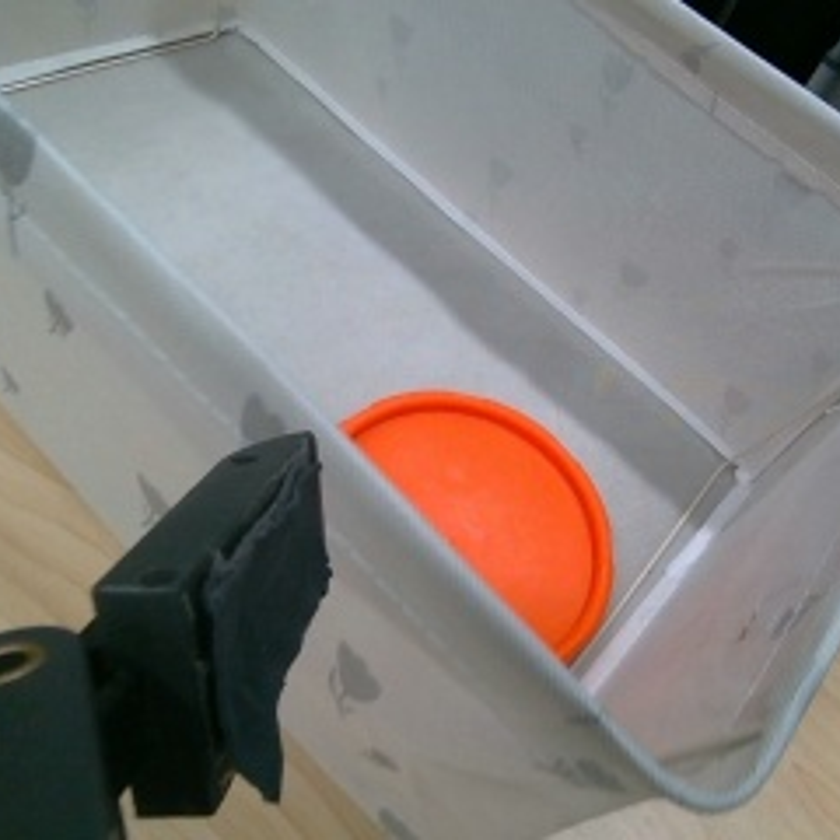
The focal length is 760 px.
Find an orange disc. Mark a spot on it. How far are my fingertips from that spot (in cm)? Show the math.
Where the fingertips would meet: at (587, 464), depth: about 11.2 cm
Orange disc: at (488, 502), depth: about 36.9 cm
Ahead = object depth - fingertip depth = 36.9 - 11.2 = 25.7 cm
Right of the fingertips: about -2.8 cm
Down from the fingertips: about 3.4 cm
Total distance = sqrt(ahead^2 + right^2 + down^2) = sqrt(25.7^2 + (-2.8)^2 + 3.4^2) = 26.1 cm
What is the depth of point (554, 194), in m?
0.433
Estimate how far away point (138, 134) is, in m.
0.439
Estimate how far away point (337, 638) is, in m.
0.199
